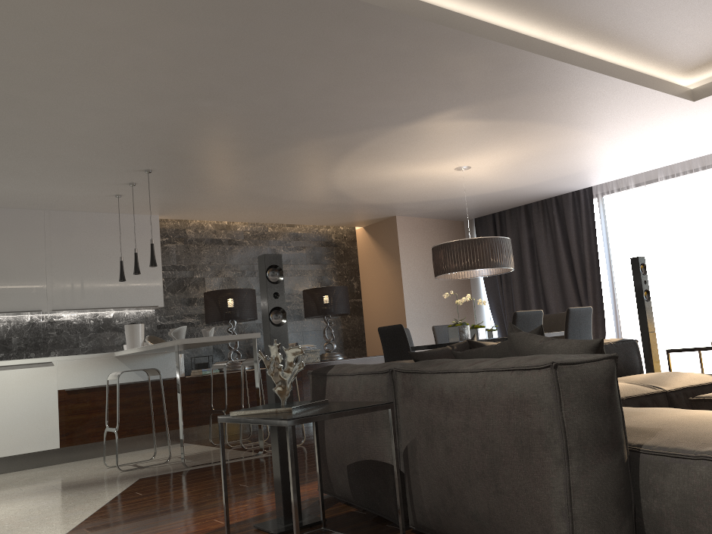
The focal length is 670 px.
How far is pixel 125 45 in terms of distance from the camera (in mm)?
3688

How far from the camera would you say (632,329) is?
8.01 m

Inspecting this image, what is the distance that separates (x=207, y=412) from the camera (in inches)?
289

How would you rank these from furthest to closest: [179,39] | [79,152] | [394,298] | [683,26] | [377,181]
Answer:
1. [394,298]
2. [377,181]
3. [79,152]
4. [683,26]
5. [179,39]

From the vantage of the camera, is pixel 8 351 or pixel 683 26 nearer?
pixel 683 26

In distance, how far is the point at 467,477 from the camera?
2230mm

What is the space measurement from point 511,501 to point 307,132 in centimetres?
381

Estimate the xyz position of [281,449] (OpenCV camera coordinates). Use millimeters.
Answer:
(-341, 843, 3131)

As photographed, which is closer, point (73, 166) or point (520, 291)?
point (73, 166)

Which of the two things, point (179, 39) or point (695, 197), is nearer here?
point (179, 39)

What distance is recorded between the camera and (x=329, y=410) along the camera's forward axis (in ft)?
8.00

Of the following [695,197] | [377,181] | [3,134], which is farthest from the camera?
[695,197]

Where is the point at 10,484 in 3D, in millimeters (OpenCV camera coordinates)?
(-2716, 1717, 5574)

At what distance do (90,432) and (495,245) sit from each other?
428cm

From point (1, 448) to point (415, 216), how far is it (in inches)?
209

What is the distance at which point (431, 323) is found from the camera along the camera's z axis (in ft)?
29.4

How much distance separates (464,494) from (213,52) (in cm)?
279

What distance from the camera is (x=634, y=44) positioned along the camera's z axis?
4.47 meters

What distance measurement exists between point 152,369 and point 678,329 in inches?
228

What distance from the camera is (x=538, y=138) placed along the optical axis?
231 inches

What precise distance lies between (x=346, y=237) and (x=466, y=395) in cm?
731

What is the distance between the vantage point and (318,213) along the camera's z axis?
8353 millimetres

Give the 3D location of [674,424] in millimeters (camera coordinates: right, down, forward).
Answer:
(1058, 525, 2126)
